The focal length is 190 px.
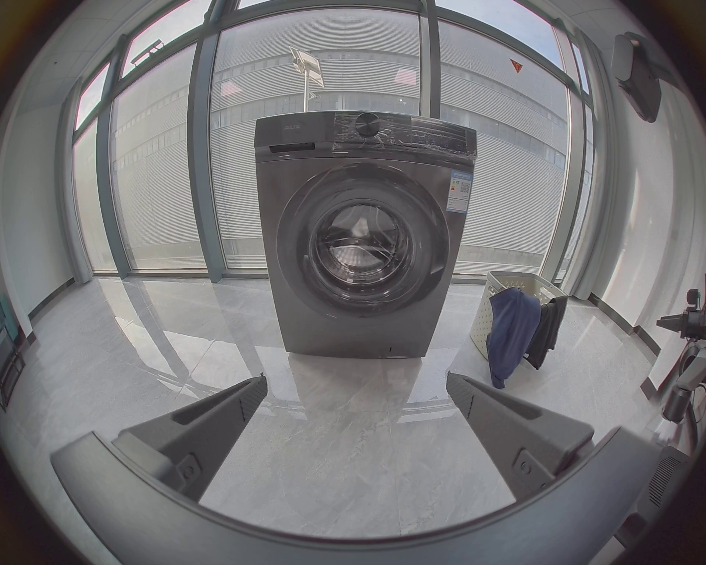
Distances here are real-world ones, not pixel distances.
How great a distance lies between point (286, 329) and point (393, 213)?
21.73 inches

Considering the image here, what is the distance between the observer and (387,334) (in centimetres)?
69.0

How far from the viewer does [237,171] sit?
107.7cm

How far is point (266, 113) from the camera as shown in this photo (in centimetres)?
90.6

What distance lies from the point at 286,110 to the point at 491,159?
1.420m

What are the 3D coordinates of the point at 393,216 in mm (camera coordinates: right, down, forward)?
(112, -180, 500)

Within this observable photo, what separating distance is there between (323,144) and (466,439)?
0.955m

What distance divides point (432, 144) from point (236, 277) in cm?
152.5

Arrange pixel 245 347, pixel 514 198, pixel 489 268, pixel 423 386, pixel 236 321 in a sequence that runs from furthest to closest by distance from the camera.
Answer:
pixel 489 268 > pixel 514 198 > pixel 236 321 > pixel 245 347 > pixel 423 386

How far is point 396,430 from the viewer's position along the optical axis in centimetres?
50.9

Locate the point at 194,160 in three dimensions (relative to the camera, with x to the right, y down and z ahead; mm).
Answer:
(-1030, -792, 888)

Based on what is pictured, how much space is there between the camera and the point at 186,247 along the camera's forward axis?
1281mm

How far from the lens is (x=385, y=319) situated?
65.7cm

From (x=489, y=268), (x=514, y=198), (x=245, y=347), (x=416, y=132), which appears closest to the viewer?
(x=416, y=132)

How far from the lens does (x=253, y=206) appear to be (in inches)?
47.12

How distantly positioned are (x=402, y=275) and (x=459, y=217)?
0.240 m

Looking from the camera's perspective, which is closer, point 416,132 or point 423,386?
point 416,132

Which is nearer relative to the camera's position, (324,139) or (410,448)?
(324,139)

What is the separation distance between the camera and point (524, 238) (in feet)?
4.298

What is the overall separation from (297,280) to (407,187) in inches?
16.39

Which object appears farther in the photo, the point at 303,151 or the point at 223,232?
the point at 223,232

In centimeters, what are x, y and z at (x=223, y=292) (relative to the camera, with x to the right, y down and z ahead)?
(-90.9, 7.1, 119.8)

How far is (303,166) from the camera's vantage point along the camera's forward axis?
434 millimetres
